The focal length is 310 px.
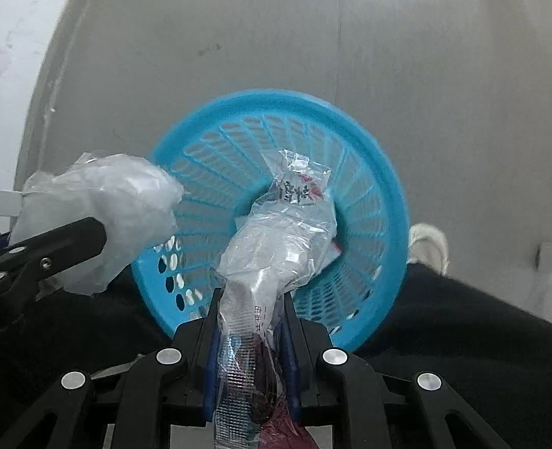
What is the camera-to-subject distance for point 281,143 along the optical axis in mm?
370

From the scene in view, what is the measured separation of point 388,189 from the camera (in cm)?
25.2

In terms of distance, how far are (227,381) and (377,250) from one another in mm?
233

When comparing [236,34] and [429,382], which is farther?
[236,34]

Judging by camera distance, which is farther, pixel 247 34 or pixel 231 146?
pixel 247 34

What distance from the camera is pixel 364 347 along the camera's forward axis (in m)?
0.250

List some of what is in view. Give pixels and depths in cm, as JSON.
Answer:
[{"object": "blue basket", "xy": [380, 196], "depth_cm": 26.6}, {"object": "snack wrapper", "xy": [268, 288], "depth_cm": 12.4}]

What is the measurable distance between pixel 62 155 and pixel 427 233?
77.4 cm

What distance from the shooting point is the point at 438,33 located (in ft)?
1.528

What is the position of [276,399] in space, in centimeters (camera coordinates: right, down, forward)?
(0.1, 5.8, 9.3)

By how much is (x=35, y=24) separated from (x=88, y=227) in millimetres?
810

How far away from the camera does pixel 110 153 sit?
580mm

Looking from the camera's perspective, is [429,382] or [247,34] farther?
[247,34]

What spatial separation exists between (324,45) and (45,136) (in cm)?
69.5

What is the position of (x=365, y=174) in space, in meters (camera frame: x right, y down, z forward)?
(0.085, -0.046, 0.284)

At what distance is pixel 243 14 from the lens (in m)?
0.537

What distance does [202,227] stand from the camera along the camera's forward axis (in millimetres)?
406

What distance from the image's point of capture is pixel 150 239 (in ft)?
0.485
